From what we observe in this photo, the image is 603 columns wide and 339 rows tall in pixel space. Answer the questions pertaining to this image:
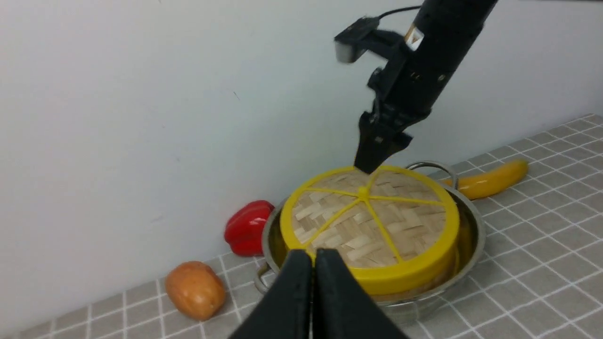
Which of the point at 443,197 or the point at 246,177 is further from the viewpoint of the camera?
the point at 246,177

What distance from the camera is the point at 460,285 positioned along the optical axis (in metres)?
0.529

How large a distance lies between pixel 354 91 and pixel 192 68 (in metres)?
0.231

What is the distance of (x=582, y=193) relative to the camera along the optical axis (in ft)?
2.204

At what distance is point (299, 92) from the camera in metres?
0.578

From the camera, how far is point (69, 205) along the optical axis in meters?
0.528

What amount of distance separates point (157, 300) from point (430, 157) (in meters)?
0.497

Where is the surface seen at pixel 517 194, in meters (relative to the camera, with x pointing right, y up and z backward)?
(0.344, -0.032, -0.687)

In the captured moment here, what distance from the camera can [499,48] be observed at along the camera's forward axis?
703 mm

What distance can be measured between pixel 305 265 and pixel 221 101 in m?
0.466

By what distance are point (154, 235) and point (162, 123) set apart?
165mm

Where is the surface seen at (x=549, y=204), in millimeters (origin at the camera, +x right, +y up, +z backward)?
(378, -45, -657)

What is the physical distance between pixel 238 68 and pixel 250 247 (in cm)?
24.5

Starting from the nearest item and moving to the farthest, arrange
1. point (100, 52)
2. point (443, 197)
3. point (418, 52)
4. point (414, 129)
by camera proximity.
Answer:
point (418, 52) < point (100, 52) < point (443, 197) < point (414, 129)

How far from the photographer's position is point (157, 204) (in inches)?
22.47

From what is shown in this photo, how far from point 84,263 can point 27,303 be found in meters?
0.089

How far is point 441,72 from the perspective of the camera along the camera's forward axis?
1.193 feet

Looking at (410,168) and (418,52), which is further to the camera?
(410,168)

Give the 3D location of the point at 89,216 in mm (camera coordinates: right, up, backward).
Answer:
(-271, -53, -543)

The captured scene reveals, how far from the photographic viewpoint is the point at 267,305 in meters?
0.085

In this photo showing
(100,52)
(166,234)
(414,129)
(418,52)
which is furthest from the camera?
(414,129)

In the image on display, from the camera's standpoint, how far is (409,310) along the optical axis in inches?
17.61

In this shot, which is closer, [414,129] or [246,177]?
[246,177]
